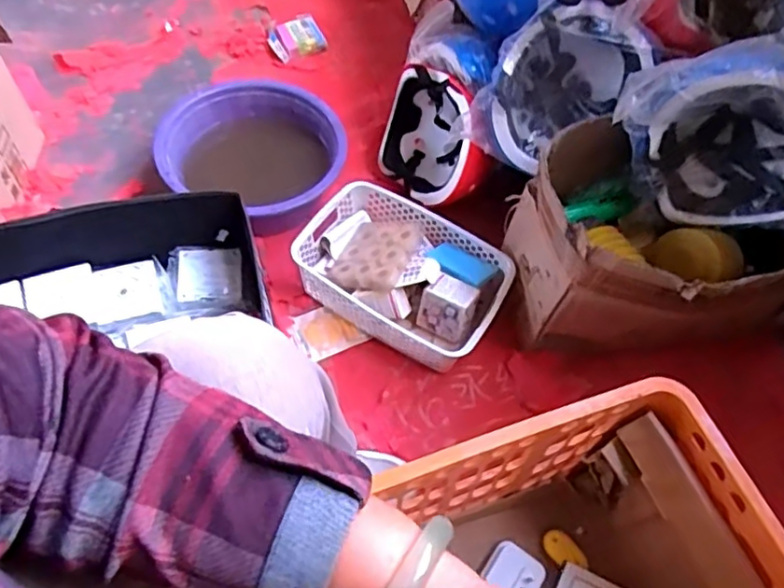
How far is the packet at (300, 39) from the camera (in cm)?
126.6
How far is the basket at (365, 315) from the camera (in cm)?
91.8
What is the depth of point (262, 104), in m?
0.973
